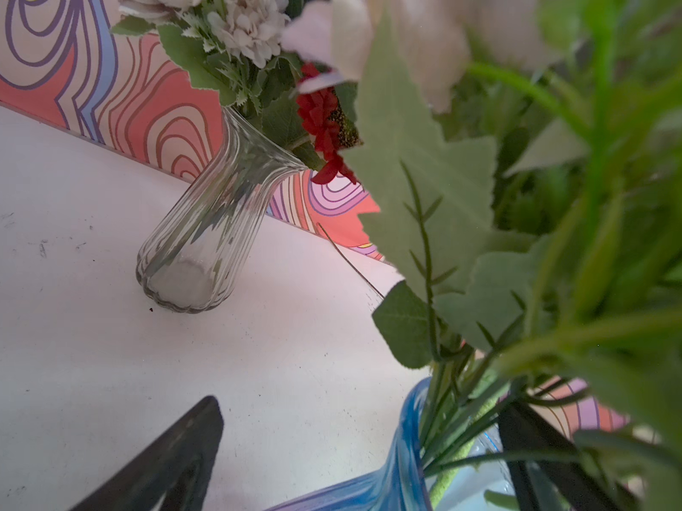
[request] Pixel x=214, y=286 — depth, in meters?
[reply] 0.335 meters.
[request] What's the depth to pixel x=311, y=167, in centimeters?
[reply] 25.3 centimeters.
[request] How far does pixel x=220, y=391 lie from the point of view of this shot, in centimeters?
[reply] 30.0 centimeters.
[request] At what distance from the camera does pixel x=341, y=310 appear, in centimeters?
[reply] 53.3 centimeters.
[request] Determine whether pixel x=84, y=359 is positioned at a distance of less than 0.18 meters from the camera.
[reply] Nope.
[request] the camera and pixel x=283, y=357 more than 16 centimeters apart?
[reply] Yep.
